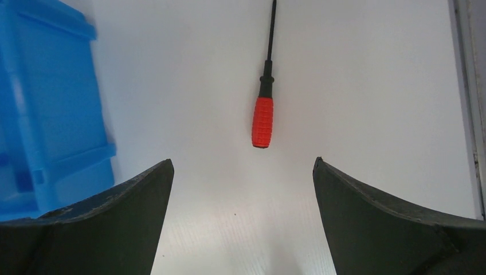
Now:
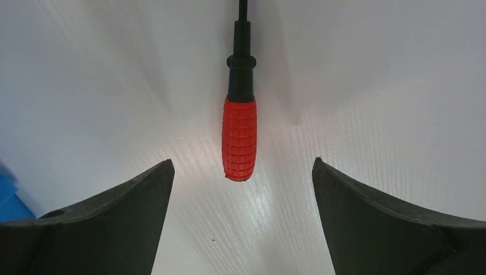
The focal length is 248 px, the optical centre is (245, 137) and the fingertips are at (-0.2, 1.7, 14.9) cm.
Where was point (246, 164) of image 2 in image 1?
[267, 135]
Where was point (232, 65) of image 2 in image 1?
[262, 79]
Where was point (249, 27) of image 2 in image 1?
[271, 63]
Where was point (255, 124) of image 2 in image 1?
[272, 114]
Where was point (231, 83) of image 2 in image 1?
[260, 89]
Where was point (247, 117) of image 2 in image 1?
[268, 106]
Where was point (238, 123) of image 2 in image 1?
[263, 109]
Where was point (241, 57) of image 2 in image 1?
[267, 76]
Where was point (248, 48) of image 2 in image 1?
[271, 72]
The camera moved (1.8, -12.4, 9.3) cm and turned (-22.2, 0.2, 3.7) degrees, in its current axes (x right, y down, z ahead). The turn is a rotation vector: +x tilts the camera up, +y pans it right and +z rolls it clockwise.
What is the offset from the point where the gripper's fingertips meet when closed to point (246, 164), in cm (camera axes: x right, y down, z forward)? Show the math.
Same point in image 1: (267, 135)
Lens distortion: small
Corrected for the turn = (267, 135) rotated by (22.2, -0.2, -3.7) degrees = (264, 32)
Parallax in y = 32 − 164 = -132 px
Pixels from centre = 32 − 137 = -105 px
Depth = (focal length × move down − pixels from centre × move ahead) ÷ parallax = (248 × (-12.4) − (-105) × 9.3) ÷ (-132) = (-3075.2 − (-976.5)) ÷ (-132) = -2098.7 ÷ (-132) = 15.9 cm
Right of the camera = (x − centre x) × depth ÷ focal length = (246 − 245) × 15.9 ÷ 248 = 0.1 cm
Down from the camera = (y − centre y) × depth ÷ focal length = (164 − 137) × 15.9 ÷ 248 = 1.7 cm
Offset = (right, down, depth) − fingertips = (0.1, 1.7, 15.9) − (-0.2, 1.7, 14.9) = (0.3, 0.0, 1.0) cm
Would closing now pinch that exact spot? maybe
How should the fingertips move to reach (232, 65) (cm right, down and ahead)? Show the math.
Same point in image 1: (262, 79)
Lens distortion: small
Corrected for the turn = (262, 79) rotated by (22.2, -0.2, -3.7) degrees = (256, -40)
Parallax in y = -40 − 65 = -105 px
Pixels from centre = -40 − 137 = -177 px
Depth = (focal length × move down − pixels from centre × move ahead) ÷ parallax = (248 × (-12.4) − (-177) × 9.3) ÷ (-105) = (-3075.2 − (-1646.1)) ÷ (-105) = -1429.1 ÷ (-105) = 13.6 cm
Right of the camera = (x − centre x) × depth ÷ focal length = (232 − 245) × 13.6 ÷ 248 = -0.7 cm
Down from the camera = (y − centre y) × depth ÷ focal length = (65 − 137) × 13.6 ÷ 248 = -3.9 cm
Offset = (right, down, depth) − fingertips = (-0.7, -3.9, 13.6) − (-0.2, 1.7, 14.9) = (-0.5, -5.6, -1.3) cm
Would closing now pinch that exact spot? no
